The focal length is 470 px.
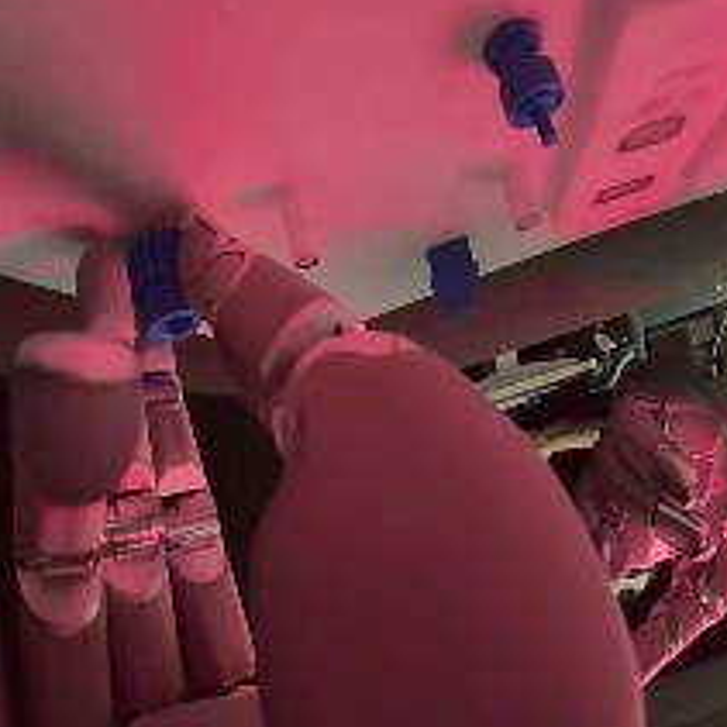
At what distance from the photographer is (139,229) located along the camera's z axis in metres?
0.116

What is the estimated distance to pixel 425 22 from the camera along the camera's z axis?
8.5 centimetres

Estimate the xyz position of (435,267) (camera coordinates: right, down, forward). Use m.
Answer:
(0.030, -0.032, 0.194)

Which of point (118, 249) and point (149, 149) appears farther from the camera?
point (118, 249)

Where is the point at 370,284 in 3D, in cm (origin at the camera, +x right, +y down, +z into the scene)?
(0.4, -2.9, 21.5)

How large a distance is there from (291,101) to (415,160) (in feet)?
0.155

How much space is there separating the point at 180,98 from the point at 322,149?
1.61 inches

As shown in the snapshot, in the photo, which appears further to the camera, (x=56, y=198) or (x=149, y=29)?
(x=56, y=198)

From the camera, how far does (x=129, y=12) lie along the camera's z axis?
60 mm

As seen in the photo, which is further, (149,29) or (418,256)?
(418,256)

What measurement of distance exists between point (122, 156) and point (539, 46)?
92 mm

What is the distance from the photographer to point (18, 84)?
0.060m

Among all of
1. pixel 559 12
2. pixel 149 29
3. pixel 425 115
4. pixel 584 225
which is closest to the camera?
pixel 149 29

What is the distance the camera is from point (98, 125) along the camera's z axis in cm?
7.8

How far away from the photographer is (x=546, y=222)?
0.197 meters

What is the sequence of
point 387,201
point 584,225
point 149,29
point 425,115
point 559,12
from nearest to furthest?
1. point 149,29
2. point 559,12
3. point 425,115
4. point 387,201
5. point 584,225

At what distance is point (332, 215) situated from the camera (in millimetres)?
148

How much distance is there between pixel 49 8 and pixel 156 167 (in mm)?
45

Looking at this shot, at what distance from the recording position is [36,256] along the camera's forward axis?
4.16 inches

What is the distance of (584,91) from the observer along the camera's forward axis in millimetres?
114

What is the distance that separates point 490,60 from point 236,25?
0.181 ft

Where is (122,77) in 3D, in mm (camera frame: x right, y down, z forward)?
(-41, -43, 71)
